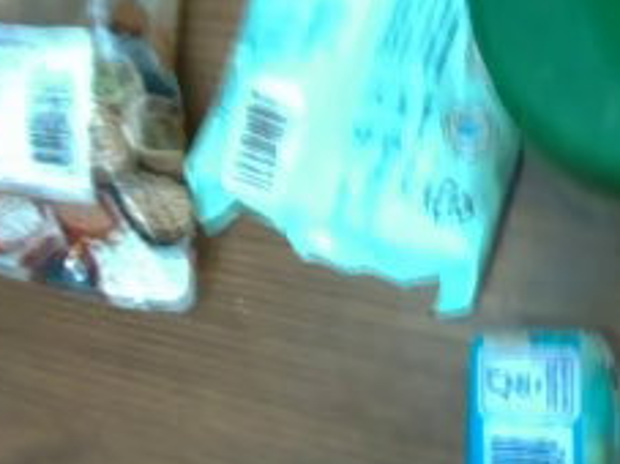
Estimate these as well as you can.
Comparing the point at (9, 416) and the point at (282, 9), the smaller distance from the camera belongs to the point at (282, 9).
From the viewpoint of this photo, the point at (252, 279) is 23.8 centimetres away.
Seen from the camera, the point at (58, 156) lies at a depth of 22.3 centimetres.
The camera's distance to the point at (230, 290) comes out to 24.0 centimetres.
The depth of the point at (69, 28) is 21.8 centimetres.
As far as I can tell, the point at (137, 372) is 24.7 centimetres from the camera.
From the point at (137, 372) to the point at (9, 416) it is 4.4 centimetres.
